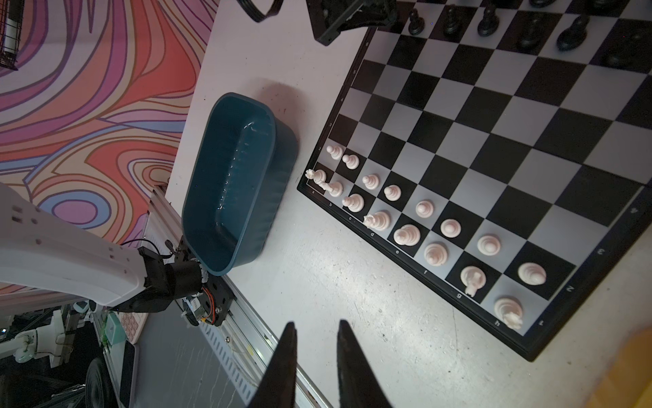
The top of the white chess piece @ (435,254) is 4.9 cm above the table.
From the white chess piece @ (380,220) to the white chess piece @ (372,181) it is 4.2 cm.
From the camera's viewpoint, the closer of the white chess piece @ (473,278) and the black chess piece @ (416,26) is the white chess piece.
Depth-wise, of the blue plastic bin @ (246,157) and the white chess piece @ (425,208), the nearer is the white chess piece.
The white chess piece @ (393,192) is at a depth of 24.1 cm.
